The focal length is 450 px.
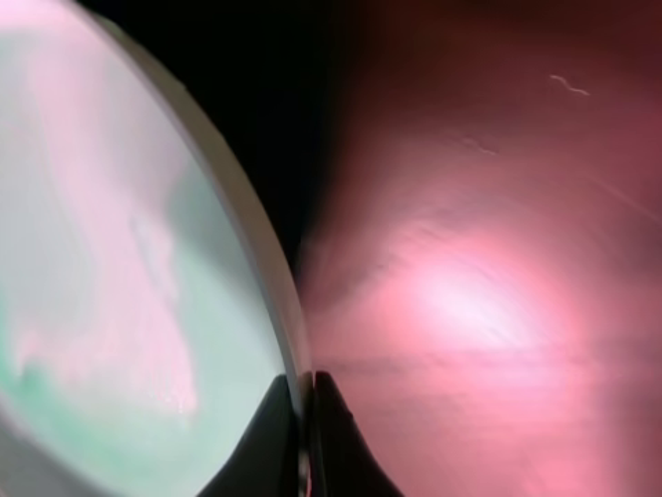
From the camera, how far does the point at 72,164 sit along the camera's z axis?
112mm

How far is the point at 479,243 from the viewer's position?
159 millimetres

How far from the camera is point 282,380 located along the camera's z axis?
0.285 feet

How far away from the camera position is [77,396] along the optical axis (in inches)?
5.62

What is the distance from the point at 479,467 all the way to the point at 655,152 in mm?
140

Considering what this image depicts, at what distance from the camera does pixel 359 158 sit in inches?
6.19

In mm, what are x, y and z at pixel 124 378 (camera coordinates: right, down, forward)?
(-63, 40, 131)

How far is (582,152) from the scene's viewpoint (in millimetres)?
139

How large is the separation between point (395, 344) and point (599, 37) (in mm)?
122

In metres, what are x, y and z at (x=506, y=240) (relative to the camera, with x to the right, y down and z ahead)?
(0.059, -0.003, 0.156)

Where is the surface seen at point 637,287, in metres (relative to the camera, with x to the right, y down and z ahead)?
(0.098, 0.013, 0.151)

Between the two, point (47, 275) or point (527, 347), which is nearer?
point (47, 275)

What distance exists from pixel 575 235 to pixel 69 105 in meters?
0.15

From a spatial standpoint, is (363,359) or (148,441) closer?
(148,441)

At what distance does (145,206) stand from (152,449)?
76 millimetres

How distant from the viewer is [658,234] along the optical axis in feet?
0.47

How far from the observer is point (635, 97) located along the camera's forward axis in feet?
0.43

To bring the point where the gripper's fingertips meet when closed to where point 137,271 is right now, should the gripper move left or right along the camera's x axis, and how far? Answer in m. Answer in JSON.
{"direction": "left", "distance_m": 0.045}

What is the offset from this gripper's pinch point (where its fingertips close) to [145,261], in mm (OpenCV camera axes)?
(-41, -31, 20)

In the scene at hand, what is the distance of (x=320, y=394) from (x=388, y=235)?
93 mm

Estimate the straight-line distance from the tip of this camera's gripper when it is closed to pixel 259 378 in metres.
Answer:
0.02

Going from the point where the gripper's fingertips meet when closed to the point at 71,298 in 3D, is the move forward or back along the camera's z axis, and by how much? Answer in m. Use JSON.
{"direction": "forward", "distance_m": 0.038}

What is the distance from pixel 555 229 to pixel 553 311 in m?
0.03

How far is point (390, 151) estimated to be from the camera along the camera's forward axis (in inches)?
6.06

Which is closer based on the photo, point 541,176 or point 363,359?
point 541,176
